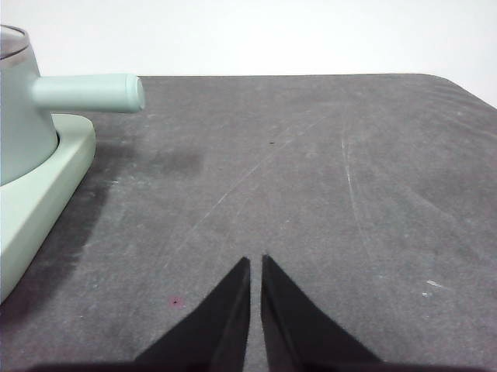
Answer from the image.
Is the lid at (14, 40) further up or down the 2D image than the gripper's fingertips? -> up
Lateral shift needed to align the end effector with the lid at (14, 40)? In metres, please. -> left by 0.187m
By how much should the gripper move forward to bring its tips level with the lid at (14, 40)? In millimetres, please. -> approx. 190mm
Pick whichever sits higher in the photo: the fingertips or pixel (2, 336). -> the fingertips
